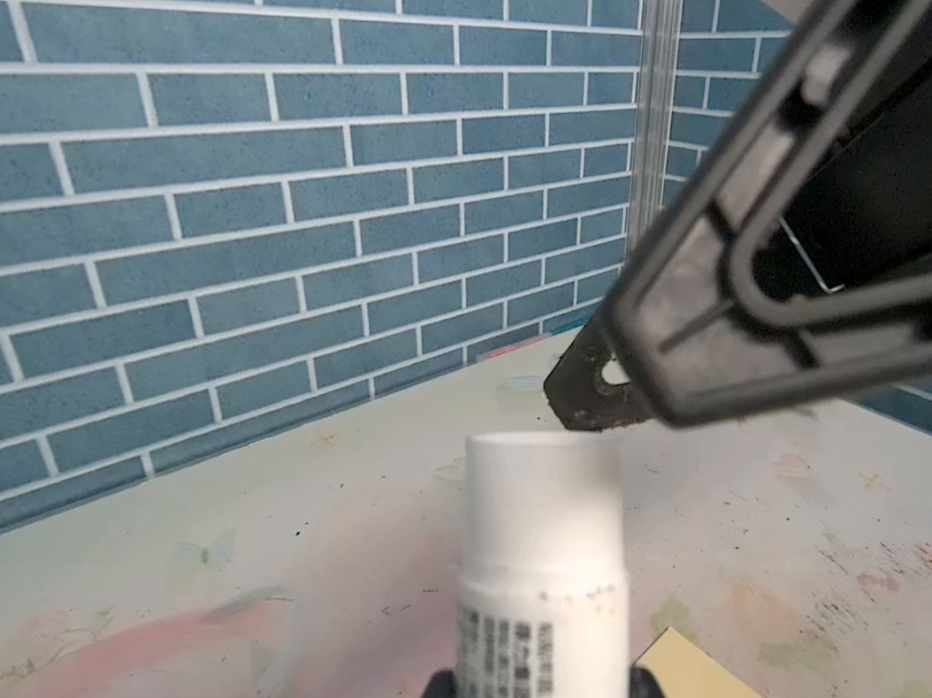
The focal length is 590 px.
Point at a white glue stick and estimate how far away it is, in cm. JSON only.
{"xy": [545, 591], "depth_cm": 7.4}
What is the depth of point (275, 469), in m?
0.515
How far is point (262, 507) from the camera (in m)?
0.473
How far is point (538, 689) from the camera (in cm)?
7.4
